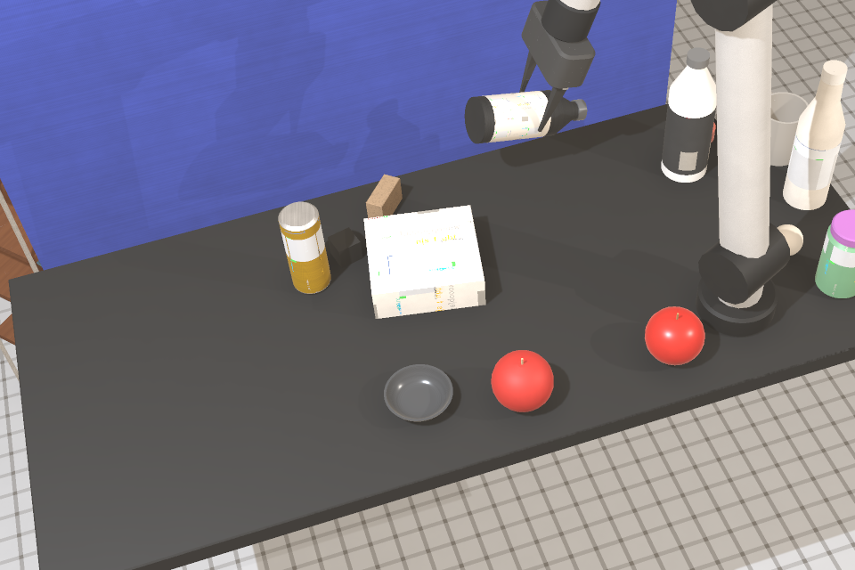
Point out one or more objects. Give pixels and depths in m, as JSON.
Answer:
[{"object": "can", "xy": [305, 247], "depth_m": 1.576}, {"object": "bowl", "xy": [418, 393], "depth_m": 1.528}]

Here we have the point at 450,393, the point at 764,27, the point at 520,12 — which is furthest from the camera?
the point at 520,12

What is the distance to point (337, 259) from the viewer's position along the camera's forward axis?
167.7cm

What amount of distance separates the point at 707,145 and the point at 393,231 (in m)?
0.463

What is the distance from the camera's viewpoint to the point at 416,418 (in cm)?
149.9

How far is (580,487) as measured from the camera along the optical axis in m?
2.433

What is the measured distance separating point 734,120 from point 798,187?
14.60 inches

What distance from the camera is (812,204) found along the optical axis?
1.683m

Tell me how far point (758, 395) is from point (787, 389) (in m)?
0.065

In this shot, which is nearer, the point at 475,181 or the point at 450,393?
the point at 450,393

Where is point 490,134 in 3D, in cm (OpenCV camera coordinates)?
(8.6, -20.6, 165.0)

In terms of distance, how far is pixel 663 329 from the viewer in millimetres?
1493

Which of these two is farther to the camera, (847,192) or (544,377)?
(847,192)

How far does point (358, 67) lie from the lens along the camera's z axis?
1.988 m

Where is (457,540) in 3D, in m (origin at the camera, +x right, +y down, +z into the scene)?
(0.059, 0.504, 2.375)

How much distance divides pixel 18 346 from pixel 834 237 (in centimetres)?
108.3

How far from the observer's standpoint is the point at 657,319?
59.24 inches

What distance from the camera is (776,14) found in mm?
3368
